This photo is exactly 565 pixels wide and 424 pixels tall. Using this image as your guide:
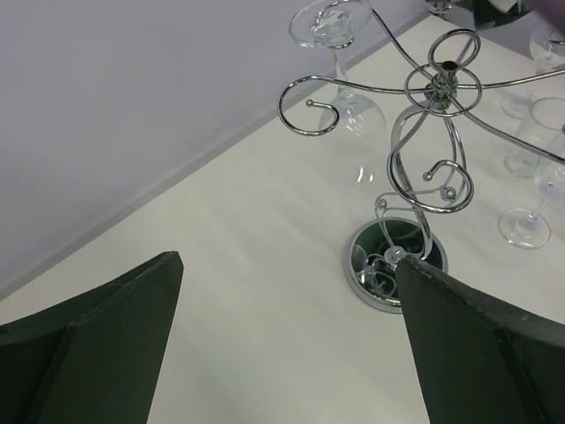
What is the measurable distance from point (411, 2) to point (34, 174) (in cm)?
84.0

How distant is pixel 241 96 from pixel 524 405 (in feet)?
2.294

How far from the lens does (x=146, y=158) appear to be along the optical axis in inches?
25.88

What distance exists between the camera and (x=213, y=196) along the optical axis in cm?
66.3

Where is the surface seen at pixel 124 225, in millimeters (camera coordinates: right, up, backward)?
(-274, -24, -652)

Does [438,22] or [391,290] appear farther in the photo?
[438,22]

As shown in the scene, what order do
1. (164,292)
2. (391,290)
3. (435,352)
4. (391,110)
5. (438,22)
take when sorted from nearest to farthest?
1. (435,352)
2. (164,292)
3. (391,290)
4. (391,110)
5. (438,22)

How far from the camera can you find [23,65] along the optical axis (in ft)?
1.501

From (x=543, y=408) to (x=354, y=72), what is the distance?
31.87 inches

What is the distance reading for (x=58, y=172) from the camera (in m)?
0.569

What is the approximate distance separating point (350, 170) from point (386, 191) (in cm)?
7.5

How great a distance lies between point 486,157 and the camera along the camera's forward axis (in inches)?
25.04

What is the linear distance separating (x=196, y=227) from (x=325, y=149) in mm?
270

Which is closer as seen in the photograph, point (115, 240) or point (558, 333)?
point (558, 333)

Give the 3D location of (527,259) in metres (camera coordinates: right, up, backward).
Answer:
(0.351, -0.068, -0.532)

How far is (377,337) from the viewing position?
0.500 m

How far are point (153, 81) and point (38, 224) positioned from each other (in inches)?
11.53

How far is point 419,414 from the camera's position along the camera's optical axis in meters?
0.445

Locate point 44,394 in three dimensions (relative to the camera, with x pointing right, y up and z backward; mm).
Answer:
(-44, -33, -68)

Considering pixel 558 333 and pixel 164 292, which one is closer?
pixel 558 333

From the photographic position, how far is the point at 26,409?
2.55 inches

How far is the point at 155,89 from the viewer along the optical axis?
58.7 centimetres

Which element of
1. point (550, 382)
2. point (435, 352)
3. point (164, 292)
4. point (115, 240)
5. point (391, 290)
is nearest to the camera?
point (550, 382)
